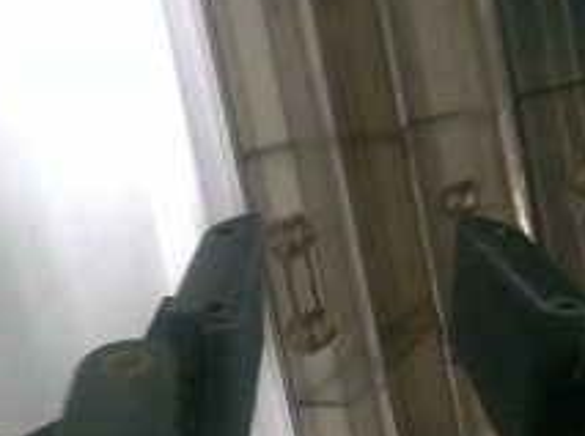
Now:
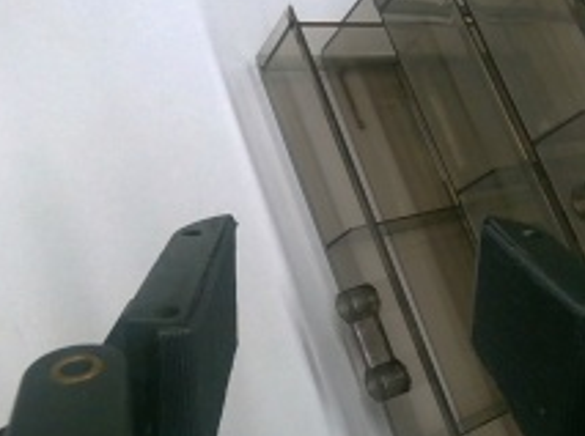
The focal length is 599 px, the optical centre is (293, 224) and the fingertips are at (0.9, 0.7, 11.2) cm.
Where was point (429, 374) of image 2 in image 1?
[357, 325]
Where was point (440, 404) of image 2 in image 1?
[359, 357]
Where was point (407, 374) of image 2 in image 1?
[334, 324]
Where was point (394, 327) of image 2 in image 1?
[327, 269]
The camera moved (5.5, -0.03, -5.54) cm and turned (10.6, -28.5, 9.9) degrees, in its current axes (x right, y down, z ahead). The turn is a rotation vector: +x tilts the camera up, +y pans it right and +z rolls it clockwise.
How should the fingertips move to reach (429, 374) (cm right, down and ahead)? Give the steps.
Match in image 1: (357, 325)
Lens distortion: small
Without the rotation = (357, 325) rotated by (-10.6, 28.5, -9.9) degrees = (755, 436)
Parallax in x = 755 - 429 = 326 px
Pixels from centre = 755 - 293 = 462 px
Depth = (focal length * move right - pixels from centre * move ahead) / parallax = (599 * 5.5 - 462 * (-5.54)) / 326 = (3294.5 - (-2559.48)) / 326 = 5853.98 / 326 = 18.0 cm
Right of the camera = (x - centre x) * depth / focal length = (429 - 293) * 18.0 / 599 = 4.1 cm
Down from the camera = (y - centre y) * depth / focal length = (374 - 224) * 18.0 / 599 = 4.5 cm
From the fingertips = (right, down, depth) - fingertips = (4.1, 4.5, 18.0) - (0.9, 0.7, 11.2) = (3.2, 3.8, 6.8) cm
Between the fingers? no
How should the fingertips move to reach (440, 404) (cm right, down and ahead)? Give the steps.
Match in image 1: (359, 357)
Lens distortion: small
Without the rotation = (359, 357) rotated by (-10.6, 28.5, -9.9) degrees = (771, 479)
Parallax in x = 771 - 440 = 331 px
Pixels from centre = 771 - 293 = 478 px
Depth = (focal length * move right - pixels from centre * move ahead) / parallax = (599 * 5.5 - 478 * (-5.54)) / 331 = (3294.5 - (-2648.12)) / 331 = 5942.62 / 331 = 18.0 cm
Right of the camera = (x - centre x) * depth / focal length = (440 - 293) * 18.0 / 599 = 4.4 cm
Down from the camera = (y - centre y) * depth / focal length = (404 - 224) * 18.0 / 599 = 5.4 cm
From the fingertips = (right, down, depth) - fingertips = (4.4, 5.4, 18.0) - (0.9, 0.7, 11.2) = (3.5, 4.7, 6.8) cm
Between the fingers? no
